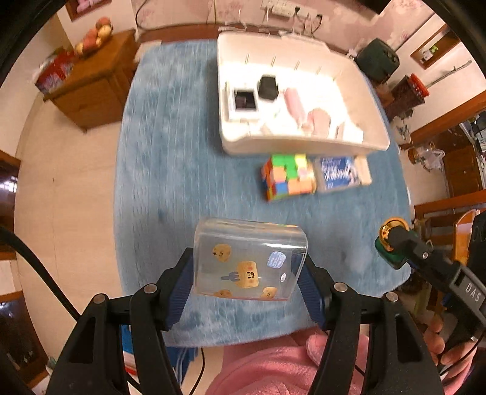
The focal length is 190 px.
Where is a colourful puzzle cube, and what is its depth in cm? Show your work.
Location: (285, 174)
Edges: (284, 154), (291, 194)
Apparent span = √((291 − 284)² + (194 − 154)²) = 41 px
Actual span ≈ 5.6 cm
Depth = focal length × actual span / apparent span = 190 × 5.6 / 41 = 26.0 cm
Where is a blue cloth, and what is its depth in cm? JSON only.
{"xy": [176, 176], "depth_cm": 27.3}
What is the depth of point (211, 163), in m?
0.284
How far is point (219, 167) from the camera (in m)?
0.285
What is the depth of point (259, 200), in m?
0.288
